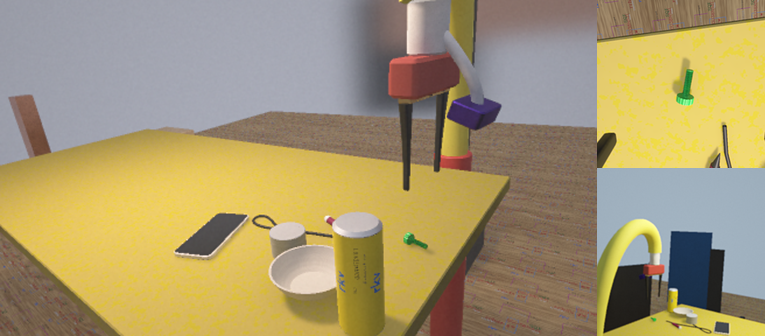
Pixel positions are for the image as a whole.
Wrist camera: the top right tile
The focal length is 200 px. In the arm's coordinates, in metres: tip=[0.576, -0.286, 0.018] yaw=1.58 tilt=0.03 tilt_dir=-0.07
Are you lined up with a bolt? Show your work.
Bolt: at (685, 95)
Going straight down, the gripper lands at: (689, 78)
Offset right in the image: about -0.004 m
Offset up in the image: about -0.018 m
Image right, in the arm's axes = (cos(yaw), sin(yaw)) = (cos(1.58), sin(1.58)) = (-0.009, 1.000)
Image up, in the arm's axes = (-sin(yaw), cos(yaw)) = (-1.000, -0.009)
Move = offset right * image right + offset up * image up = -0.004 * (-0.009, 1.000) + (-0.018) * (-1.000, -0.009) = (0.018, -0.004) m
Target = tip + move = (0.576, -0.286) + (0.018, -0.004) = (0.594, -0.290) m
Length of the move = sqrt(0.018^2 + (-0.004)^2) = 0.018 m
Lined up (within 0.02 m)? 0.018 < 0.02, so yes
